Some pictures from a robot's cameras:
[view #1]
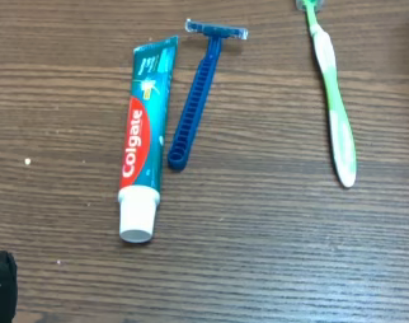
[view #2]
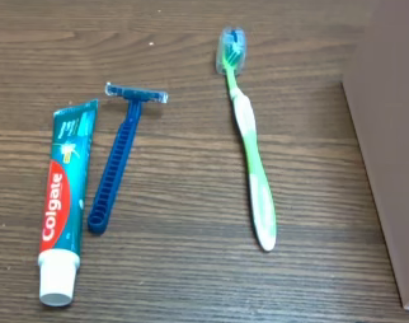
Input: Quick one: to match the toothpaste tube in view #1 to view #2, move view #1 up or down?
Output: down
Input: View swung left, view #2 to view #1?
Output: yes
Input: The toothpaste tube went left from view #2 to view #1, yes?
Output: no
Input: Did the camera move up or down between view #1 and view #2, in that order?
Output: up
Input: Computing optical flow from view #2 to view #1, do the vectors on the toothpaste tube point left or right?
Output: right
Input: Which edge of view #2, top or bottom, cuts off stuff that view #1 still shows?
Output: bottom
